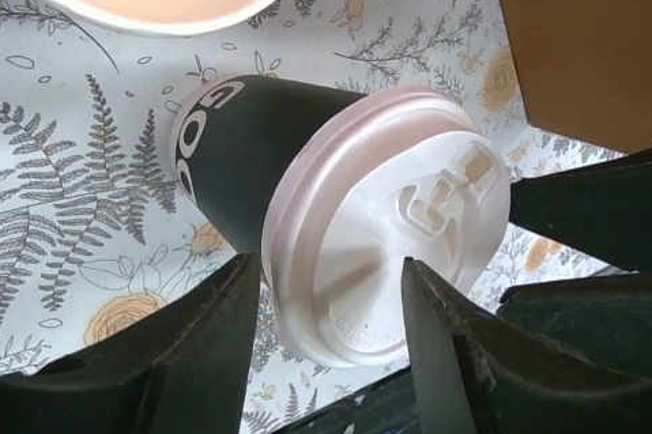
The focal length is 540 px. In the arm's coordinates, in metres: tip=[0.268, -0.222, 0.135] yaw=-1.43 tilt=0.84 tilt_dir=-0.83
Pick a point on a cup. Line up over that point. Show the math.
Cup: at (335, 182)
Where the gripper would land: (330, 269)
Offset right in the image ≈ 0.000 m
Offset up in the image ≈ 0.027 m
Image right, in the arm's axes = (cos(yaw), sin(yaw)) = (cos(-1.43), sin(-1.43)) = (0.140, -0.990)
Image up, in the arm's axes = (-sin(yaw), cos(yaw)) = (0.990, 0.140)
Move = offset right × image right + offset up × image up = 0.000 × (0.140, -0.990) + 0.027 × (0.990, 0.140) = (0.027, 0.004) m
New position = tip + move = (0.268, -0.222) + (0.027, 0.004) = (0.295, -0.218) m
Length of the move = √(0.027² + 0.004²) = 0.027 m
Lined up before the move (within 0.02 m)? 0.027 ≥ 0.02, so no
